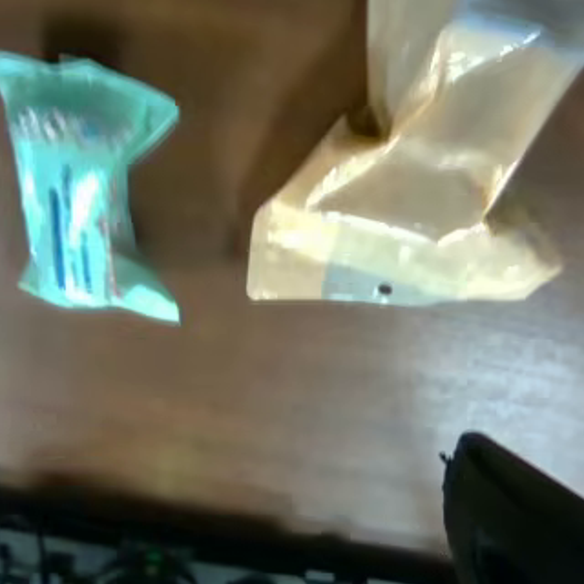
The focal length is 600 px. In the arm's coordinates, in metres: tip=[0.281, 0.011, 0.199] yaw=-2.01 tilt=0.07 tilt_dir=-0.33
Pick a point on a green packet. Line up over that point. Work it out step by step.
Green packet: pixel (90, 119)
Where the gripper would land: (237, 164)
Offset right in the image ≈ -0.061 m
Offset up in the image ≈ 0.028 m
Image right, in the arm's axes = (cos(yaw), sin(yaw)) = (cos(-2.01), sin(-2.01)) = (-0.425, -0.905)
Image up, in the arm's axes = (-sin(yaw), cos(yaw)) = (0.905, -0.425)
Move = offset right × image right + offset up × image up = -0.061 × (-0.425, -0.905) + 0.028 × (0.905, -0.425) = (0.051, 0.043) m
Goal = tip + move = (0.281, 0.011) + (0.051, 0.043) = (0.332, 0.054) m
Distance to move = √(0.051² + 0.043²) = 0.067 m
Lined up already (within 0.02 m)? 0.067 ≥ 0.02, so no
